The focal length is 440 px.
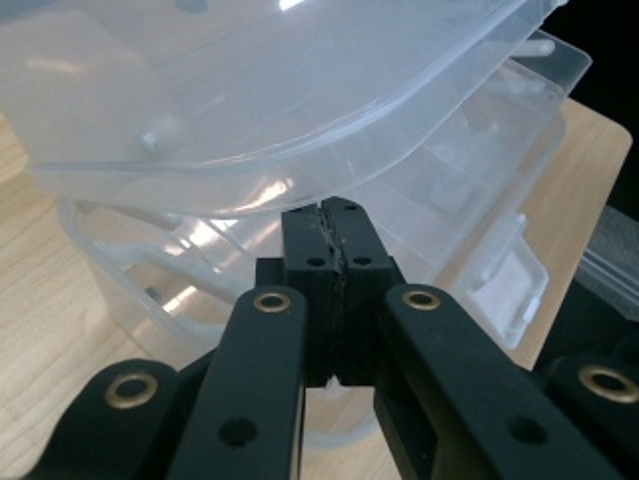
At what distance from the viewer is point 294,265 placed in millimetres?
87

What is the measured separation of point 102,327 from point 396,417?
0.249 metres

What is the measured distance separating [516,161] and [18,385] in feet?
1.542

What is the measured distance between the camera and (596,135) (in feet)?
1.746

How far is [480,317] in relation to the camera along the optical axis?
9.82 inches

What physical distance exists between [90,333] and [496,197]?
0.364 metres

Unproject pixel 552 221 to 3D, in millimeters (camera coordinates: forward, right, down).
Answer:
(425, 219, -18)

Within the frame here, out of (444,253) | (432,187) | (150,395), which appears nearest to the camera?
(150,395)

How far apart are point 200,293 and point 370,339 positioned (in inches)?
9.27

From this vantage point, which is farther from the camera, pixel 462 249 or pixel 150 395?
pixel 462 249

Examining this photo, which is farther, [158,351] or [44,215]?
[44,215]

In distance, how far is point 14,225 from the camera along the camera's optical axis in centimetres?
29.9

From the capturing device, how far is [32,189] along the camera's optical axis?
320 millimetres

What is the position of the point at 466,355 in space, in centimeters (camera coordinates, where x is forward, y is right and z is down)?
(6.5, 2.1, 1.7)

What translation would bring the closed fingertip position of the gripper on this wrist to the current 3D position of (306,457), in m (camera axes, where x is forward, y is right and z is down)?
(0.142, -0.009, 0.121)

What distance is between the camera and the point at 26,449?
0.224 meters

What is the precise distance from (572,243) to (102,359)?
40.4 cm

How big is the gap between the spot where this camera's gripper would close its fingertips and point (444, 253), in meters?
0.278

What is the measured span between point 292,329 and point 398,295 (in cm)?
2.2

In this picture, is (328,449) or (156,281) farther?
(156,281)

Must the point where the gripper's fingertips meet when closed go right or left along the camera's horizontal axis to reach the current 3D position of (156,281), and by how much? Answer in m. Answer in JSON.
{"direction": "left", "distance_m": 0.116}

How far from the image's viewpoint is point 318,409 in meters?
0.274

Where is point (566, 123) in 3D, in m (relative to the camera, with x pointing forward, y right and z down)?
(0.530, 0.289, -0.138)

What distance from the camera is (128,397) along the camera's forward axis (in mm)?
58

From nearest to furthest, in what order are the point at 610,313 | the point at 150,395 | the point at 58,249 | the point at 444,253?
the point at 150,395 < the point at 58,249 < the point at 444,253 < the point at 610,313

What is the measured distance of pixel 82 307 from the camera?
27.6cm

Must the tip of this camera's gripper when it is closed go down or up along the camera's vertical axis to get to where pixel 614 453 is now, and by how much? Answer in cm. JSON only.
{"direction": "down", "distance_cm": 1.8}
